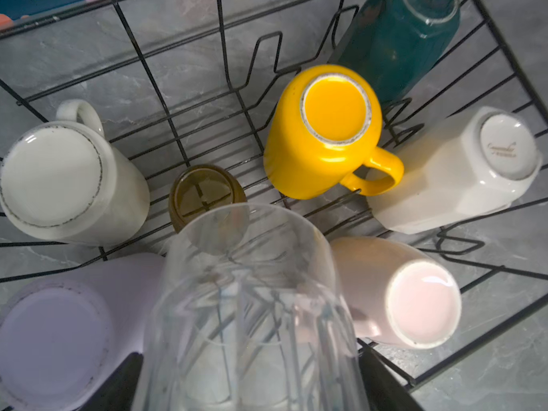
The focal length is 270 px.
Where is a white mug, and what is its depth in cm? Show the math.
Position in the image: (475, 160)
Endpoints: (434, 126), (469, 217)
Span in the image = √((469 - 434)² + (217 - 126)²) = 97 px
Physical span ≈ 6.9 cm
Distance from the camera = focal length · physical span / span in the image = 270 · 6.9 / 97 = 19.2 cm
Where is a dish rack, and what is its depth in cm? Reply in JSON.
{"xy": [477, 255], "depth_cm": 31.3}
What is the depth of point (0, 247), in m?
0.272
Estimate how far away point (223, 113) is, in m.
0.309
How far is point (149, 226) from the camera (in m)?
0.279
